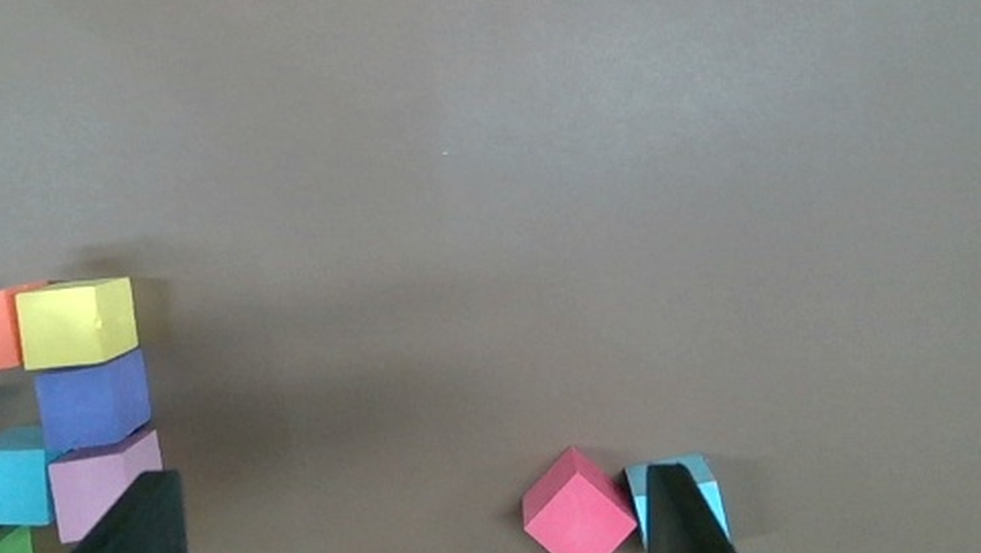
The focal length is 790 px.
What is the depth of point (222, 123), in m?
0.639
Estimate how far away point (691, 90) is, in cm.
61.7
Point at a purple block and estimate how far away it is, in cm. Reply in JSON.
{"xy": [92, 405], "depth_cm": 58.9}
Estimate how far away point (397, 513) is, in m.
0.637
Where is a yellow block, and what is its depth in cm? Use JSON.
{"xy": [74, 324], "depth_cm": 58.6}
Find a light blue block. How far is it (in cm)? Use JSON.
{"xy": [11, 462], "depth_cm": 59.5}
